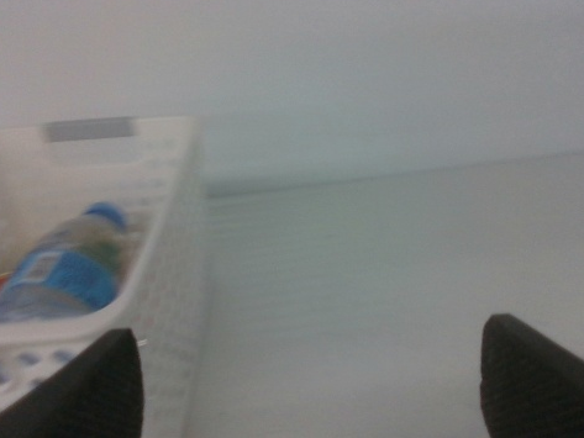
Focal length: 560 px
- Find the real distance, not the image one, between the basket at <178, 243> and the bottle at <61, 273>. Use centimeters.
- 7.2 centimetres
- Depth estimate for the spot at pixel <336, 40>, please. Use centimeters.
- 58.8 centimetres
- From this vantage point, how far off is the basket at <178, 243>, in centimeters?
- 34.4 centimetres
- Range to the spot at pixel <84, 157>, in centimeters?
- 46.8 centimetres
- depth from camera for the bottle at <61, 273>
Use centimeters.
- 34.1 centimetres
